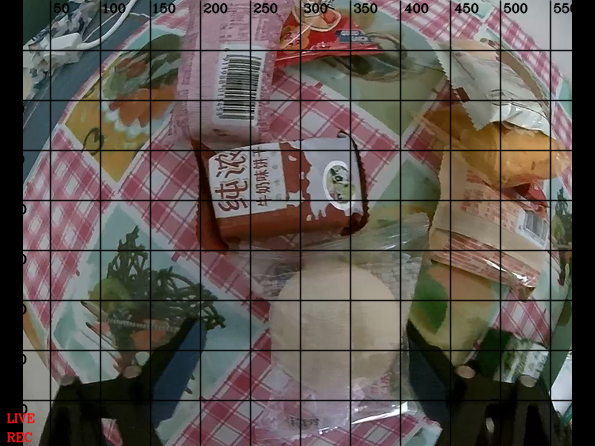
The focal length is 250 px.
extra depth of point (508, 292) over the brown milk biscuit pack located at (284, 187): 0.02 m
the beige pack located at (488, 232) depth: 0.10 m
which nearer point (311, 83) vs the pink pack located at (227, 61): the pink pack located at (227, 61)
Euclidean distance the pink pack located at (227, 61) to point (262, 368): 0.15 m
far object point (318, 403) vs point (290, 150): point (290, 150)
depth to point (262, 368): 0.12 m
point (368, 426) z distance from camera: 0.11 m
